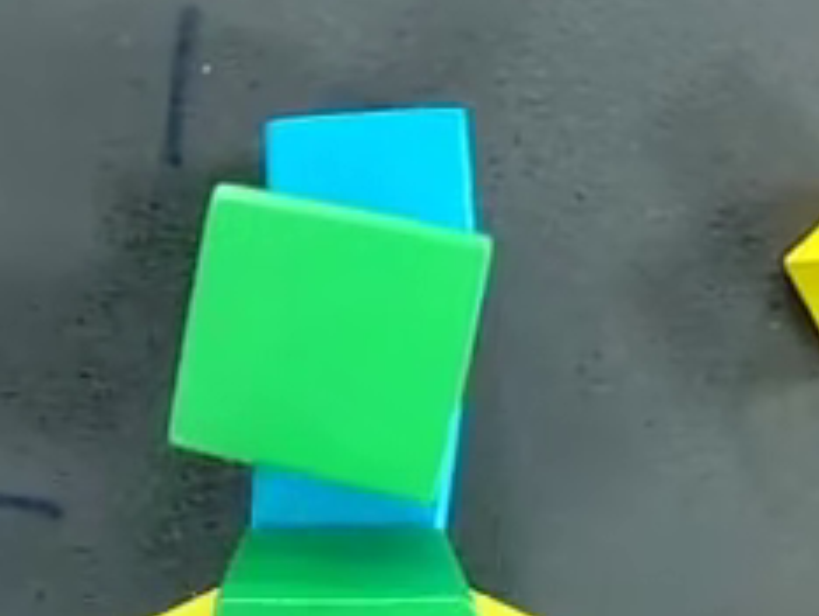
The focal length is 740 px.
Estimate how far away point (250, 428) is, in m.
0.078
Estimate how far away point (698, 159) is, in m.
0.130
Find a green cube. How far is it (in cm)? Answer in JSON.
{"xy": [334, 320], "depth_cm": 7.6}
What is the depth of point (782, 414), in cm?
13.2
